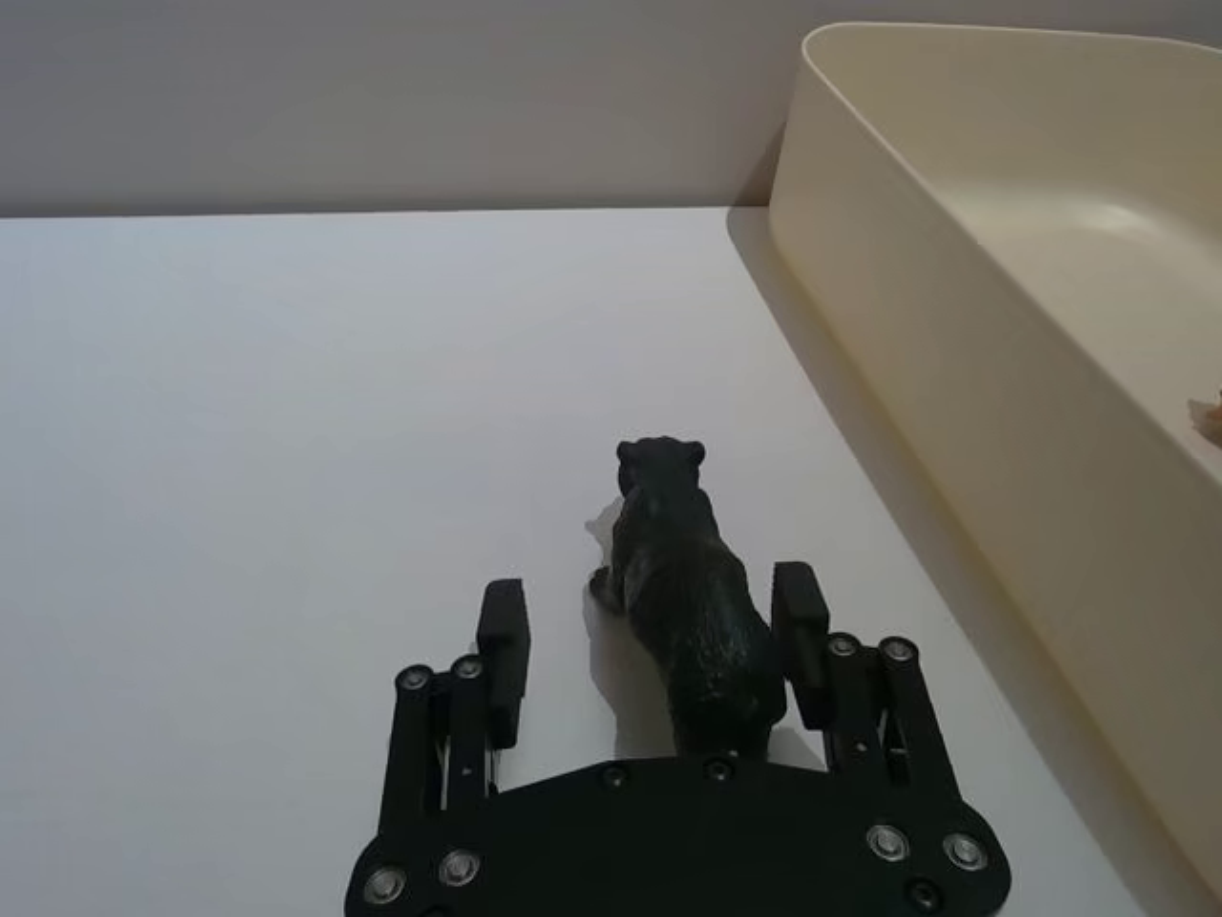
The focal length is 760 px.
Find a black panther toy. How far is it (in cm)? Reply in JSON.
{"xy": [676, 581], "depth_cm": 15.8}
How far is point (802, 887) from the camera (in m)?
0.098
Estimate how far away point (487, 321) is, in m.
0.264
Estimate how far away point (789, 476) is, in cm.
23.8
